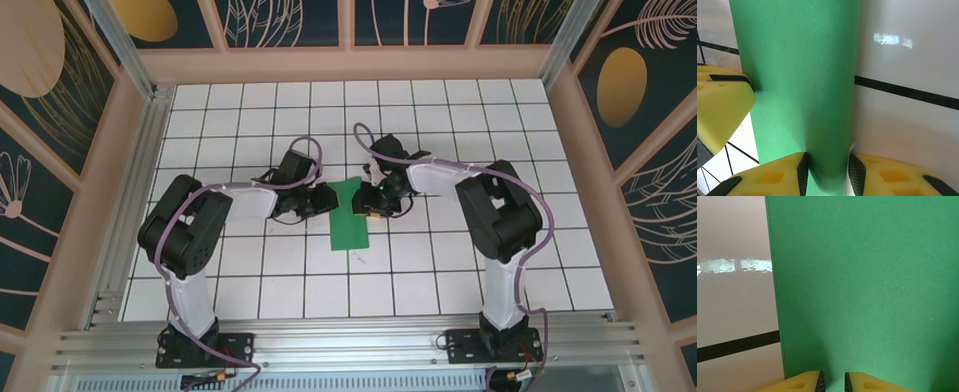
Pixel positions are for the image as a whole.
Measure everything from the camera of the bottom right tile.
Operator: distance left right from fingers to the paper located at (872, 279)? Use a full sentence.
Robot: Compared with the fingertips, the paper located at (872, 279) sits off to the side by 1.4cm right.
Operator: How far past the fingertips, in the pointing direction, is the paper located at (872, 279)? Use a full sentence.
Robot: The fingertips would come level with the paper located at (872, 279) after a forward move of 2.0cm.
